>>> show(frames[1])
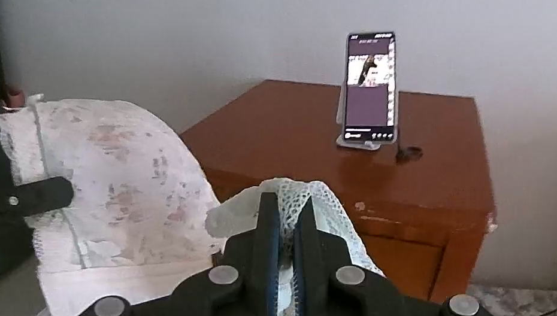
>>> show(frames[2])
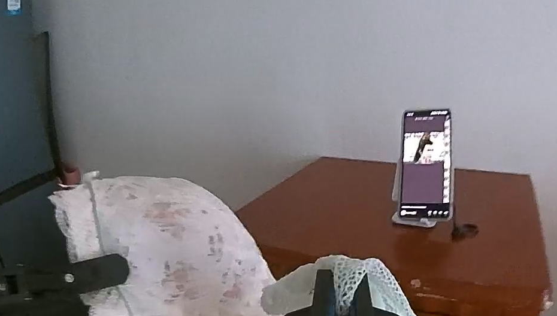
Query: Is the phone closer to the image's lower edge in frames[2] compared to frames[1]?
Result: Yes.
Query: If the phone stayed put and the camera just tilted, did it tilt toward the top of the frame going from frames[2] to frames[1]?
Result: No.
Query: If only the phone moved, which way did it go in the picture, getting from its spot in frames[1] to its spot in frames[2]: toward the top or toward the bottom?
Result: Toward the bottom.
